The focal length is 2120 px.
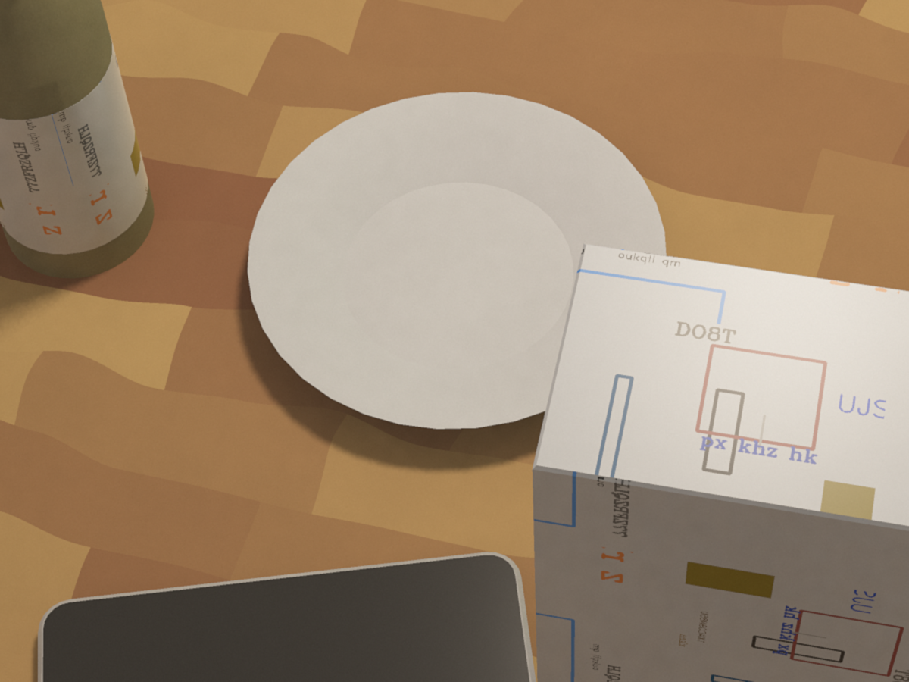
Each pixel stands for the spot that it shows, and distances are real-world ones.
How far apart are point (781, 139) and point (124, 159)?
0.24m

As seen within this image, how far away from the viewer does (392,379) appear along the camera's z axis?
0.73 metres

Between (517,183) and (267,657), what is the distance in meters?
0.21

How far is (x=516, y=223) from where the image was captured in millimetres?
779

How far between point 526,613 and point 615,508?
21.8 centimetres

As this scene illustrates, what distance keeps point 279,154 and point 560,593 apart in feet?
1.07

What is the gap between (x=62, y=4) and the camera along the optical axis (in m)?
0.69

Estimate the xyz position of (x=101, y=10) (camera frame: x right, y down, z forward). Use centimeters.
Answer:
(-11.8, -11.0, 70.8)

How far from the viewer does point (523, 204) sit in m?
0.78

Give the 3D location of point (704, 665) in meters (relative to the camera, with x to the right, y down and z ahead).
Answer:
(0.063, 0.082, 0.537)

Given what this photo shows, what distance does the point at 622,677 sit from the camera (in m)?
0.55

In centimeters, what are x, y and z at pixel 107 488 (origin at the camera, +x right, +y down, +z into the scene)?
(-11.9, 5.0, 72.7)

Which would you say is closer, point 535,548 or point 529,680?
point 535,548

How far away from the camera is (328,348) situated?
741 mm

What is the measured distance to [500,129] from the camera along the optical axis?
0.79 meters

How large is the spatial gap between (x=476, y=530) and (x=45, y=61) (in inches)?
8.24

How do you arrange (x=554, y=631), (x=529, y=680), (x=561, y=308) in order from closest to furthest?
(x=554, y=631) < (x=529, y=680) < (x=561, y=308)

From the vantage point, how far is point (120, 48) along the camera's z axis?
841mm

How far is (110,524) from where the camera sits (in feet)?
2.36

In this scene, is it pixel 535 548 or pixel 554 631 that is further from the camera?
pixel 554 631

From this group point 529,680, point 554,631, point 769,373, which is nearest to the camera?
point 769,373

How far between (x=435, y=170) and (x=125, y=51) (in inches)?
5.59

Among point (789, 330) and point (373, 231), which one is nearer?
point (789, 330)
